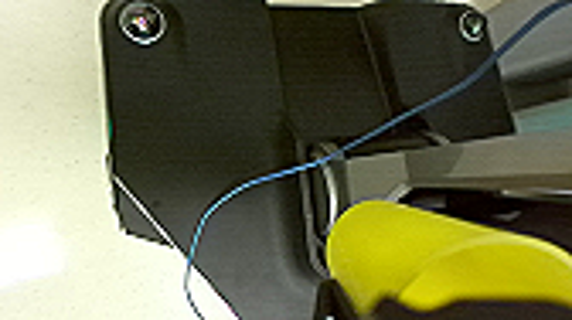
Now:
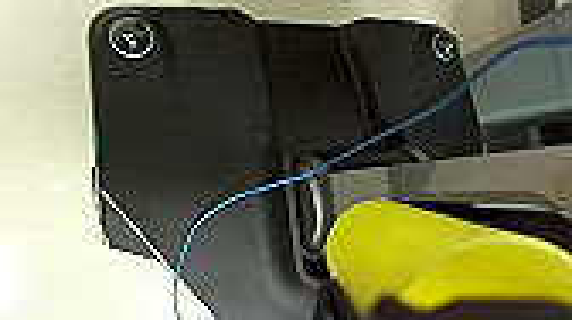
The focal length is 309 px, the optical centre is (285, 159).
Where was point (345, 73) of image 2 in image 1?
[363, 55]
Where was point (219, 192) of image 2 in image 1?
[232, 178]
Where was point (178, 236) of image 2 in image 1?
[192, 222]
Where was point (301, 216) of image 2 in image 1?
[315, 202]
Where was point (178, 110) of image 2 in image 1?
[190, 96]
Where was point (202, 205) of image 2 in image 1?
[215, 192]
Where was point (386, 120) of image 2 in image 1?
[404, 103]
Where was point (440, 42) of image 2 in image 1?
[468, 22]
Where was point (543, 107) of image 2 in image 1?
out of view
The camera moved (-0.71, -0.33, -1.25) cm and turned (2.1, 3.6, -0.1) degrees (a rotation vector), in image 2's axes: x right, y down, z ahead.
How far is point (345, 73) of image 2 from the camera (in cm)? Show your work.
Match in image 1: (363, 55)
Lens distortion: small
With the camera's turn undone = (363, 55) rotated by (-2.1, -3.6, 0.1) degrees = (342, 69)
Shift in y = 69 - 73 = -4 px, too small to triangulate
Estimated depth ~ 54.8 cm
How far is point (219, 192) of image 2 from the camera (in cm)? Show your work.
Match in image 1: (232, 178)
Lens distortion: small
With the camera's turn undone = (232, 178) rotated by (-2.1, -3.6, 0.1) degrees = (212, 190)
Shift in x = 212 - 219 = -7 px, too small to triangulate
Estimated depth ~ 39.4 cm
